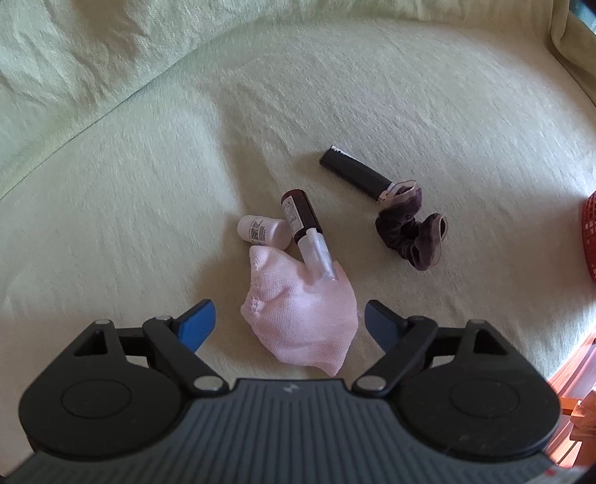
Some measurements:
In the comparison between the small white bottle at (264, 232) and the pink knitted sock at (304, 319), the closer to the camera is the pink knitted sock.
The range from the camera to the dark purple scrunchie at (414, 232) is 20 centimeters.
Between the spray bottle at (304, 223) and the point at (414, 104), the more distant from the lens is the point at (414, 104).
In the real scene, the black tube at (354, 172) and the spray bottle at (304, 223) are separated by 7 centimeters, point to point.
